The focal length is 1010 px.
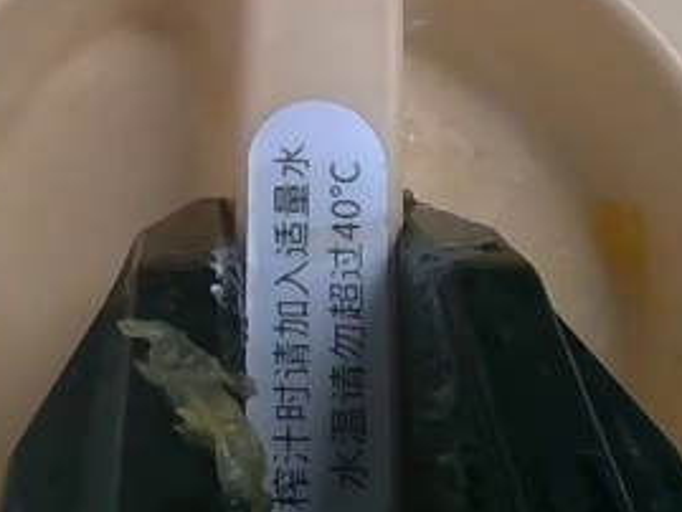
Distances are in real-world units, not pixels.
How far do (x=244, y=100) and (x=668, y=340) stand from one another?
5.2 centimetres

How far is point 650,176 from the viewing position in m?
0.112

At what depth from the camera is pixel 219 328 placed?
0.078 metres

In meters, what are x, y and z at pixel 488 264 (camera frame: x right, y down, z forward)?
(0.012, 0.001, 0.084)

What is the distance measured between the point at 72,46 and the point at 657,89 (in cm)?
6.3

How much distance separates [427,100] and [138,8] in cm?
3.5

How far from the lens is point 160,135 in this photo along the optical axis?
10.9 centimetres

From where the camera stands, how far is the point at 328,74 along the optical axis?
0.097 meters

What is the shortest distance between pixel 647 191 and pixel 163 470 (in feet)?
0.227

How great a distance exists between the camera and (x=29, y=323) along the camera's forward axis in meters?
0.104

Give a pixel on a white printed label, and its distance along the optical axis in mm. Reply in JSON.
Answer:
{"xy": [313, 307], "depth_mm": 89}

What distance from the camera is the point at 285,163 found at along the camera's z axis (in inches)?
3.66

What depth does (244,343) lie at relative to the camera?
0.086 m

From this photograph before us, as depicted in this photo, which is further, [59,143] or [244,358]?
[59,143]

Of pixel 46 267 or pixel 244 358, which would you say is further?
pixel 46 267

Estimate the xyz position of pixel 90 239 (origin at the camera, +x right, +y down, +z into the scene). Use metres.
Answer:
(-0.028, -0.002, 0.107)

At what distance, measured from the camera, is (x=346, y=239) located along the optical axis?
0.091 meters
